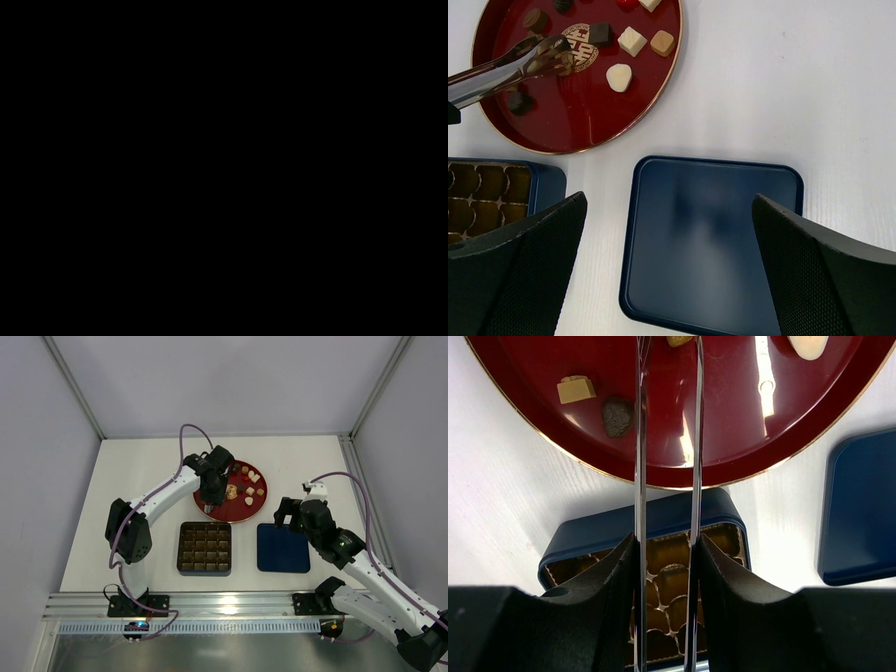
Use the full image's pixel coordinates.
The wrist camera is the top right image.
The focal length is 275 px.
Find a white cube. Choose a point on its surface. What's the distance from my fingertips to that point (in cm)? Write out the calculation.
Where the fingertips would meet: pixel (667, 200), depth ~ 14.9 cm
White cube: pixel (632, 40), depth ~ 33.4 cm
Ahead = object depth - fingertip depth = 33.4 - 14.9 = 18.5 cm
Right of the fingertips ~ -4.7 cm
Down from the fingertips ~ -17.4 cm
Distance = sqrt(ahead**2 + right**2 + down**2) = sqrt(18.5**2 + (-4.7)**2 + (-17.4)**2) = 25.8 cm
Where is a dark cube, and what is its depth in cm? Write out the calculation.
Position in the image: (598, 33)
Edge pixels: (589, 34), (612, 34)
Size in pixels = 612 - 589 = 23 px
Actual size ~ 2.9 cm
Distance = focal length * actual size / size in pixels = 275 * 2.9 / 23 = 34.7 cm
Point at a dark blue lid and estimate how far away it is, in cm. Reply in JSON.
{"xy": [710, 246], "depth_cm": 30.1}
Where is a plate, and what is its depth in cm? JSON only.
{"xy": [581, 119], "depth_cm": 35.3}
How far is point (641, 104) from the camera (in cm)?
33.4
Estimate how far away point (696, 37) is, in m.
0.336
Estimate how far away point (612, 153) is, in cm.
34.2
